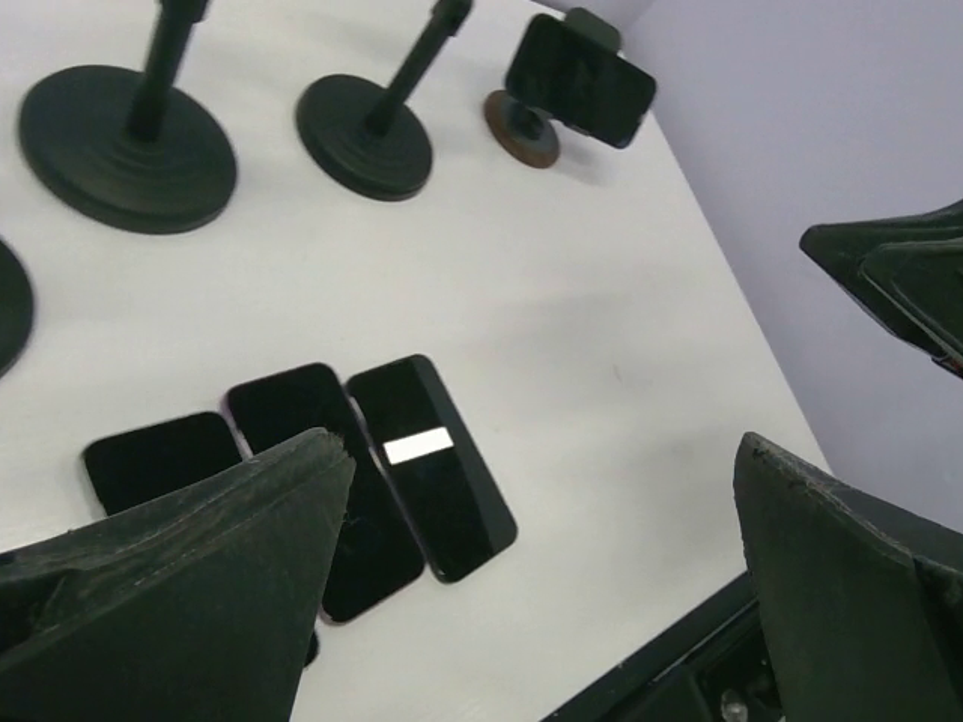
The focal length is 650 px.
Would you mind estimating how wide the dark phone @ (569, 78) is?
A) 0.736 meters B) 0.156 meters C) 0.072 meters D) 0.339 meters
C)
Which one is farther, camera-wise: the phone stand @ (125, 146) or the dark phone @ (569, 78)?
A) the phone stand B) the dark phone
B)
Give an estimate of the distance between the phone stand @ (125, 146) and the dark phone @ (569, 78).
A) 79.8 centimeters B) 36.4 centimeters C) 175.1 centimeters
B)
